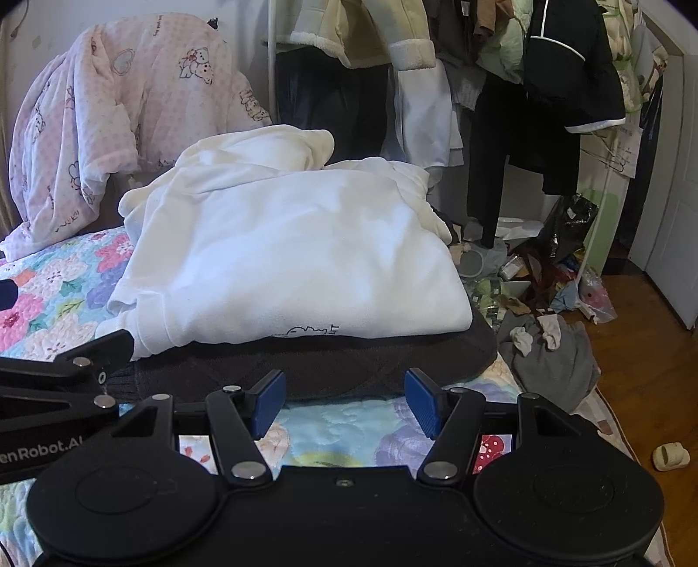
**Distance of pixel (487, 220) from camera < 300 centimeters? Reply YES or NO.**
YES

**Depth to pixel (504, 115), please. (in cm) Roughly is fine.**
Looks like 90 centimeters.

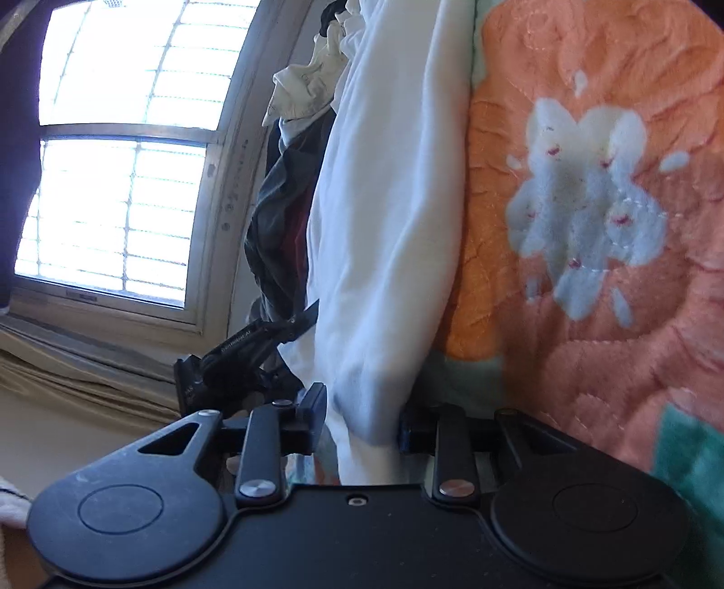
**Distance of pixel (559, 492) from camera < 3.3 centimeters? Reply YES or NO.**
NO

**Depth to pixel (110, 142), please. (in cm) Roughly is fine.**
Looks like 99 centimeters.

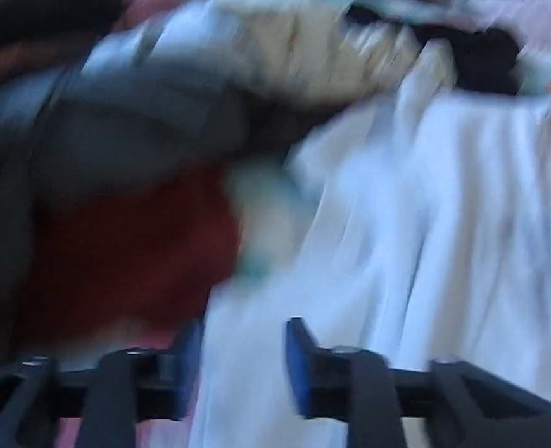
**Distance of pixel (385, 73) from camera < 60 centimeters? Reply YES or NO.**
YES

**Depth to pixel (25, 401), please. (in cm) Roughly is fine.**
Looks like 7 centimeters.

